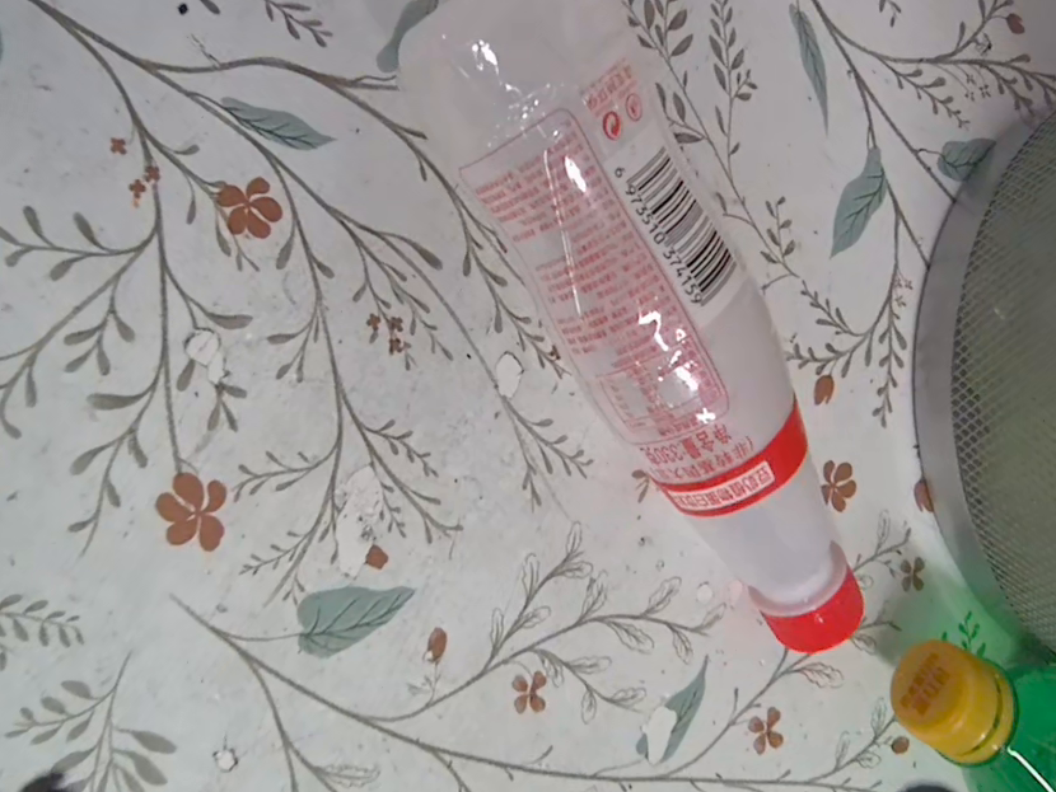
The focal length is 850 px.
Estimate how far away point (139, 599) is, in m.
0.21
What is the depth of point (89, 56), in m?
0.21
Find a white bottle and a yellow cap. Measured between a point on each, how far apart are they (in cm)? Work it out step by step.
White bottle: at (532, 78), depth ≈ 18.4 cm
Yellow cap: at (947, 687), depth ≈ 25.4 cm
Gap across the image ≈ 19.5 cm
Depth gap = 25.4 - 18.4 = 7.0 cm
Straight-line distance = sqrt(gap across the image^2 + depth gap^2) = sqrt(19.5^2 + 7.0^2) = 20.7 cm
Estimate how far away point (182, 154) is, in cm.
21.9
